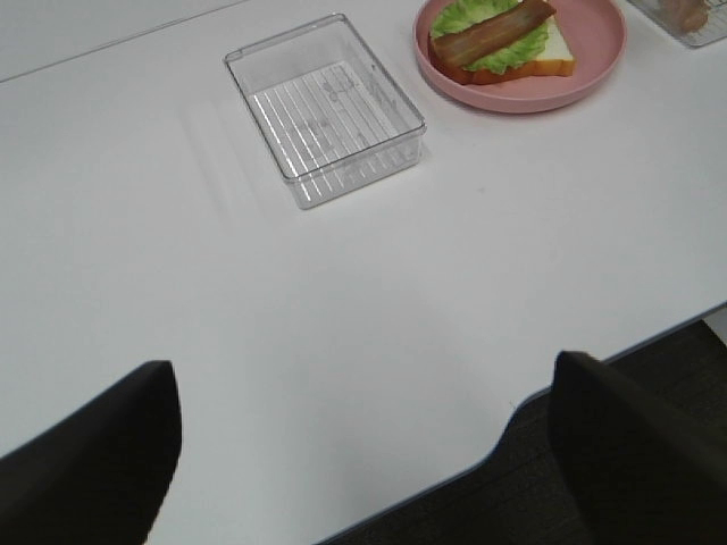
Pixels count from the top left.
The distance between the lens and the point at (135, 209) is 52 cm.
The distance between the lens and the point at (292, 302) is 45 cm.
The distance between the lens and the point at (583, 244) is 46 cm.
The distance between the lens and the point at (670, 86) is 54 cm.
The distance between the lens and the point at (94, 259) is 49 cm.
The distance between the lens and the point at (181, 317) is 45 cm.
